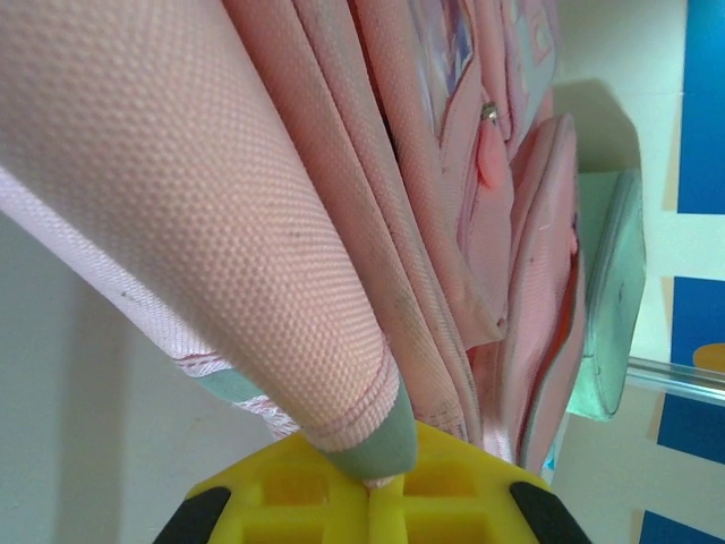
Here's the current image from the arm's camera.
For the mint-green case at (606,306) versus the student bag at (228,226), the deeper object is the mint-green case.
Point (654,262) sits 620mm from the camera.
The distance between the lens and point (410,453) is 66mm.
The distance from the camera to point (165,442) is 181mm.
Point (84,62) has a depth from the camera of 40mm.
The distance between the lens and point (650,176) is 517mm.
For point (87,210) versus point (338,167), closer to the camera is point (87,210).
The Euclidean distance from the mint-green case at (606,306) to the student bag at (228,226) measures 461mm.
